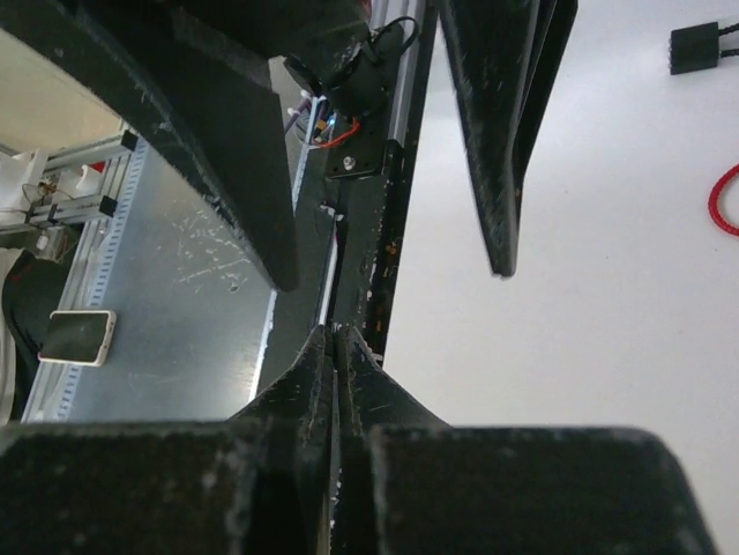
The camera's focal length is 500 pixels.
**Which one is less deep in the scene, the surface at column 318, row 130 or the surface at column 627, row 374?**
The surface at column 627, row 374

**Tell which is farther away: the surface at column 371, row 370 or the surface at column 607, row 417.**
The surface at column 607, row 417

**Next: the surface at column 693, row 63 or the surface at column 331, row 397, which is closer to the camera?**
The surface at column 331, row 397

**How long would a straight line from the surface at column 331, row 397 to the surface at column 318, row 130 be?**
About 21.7 inches

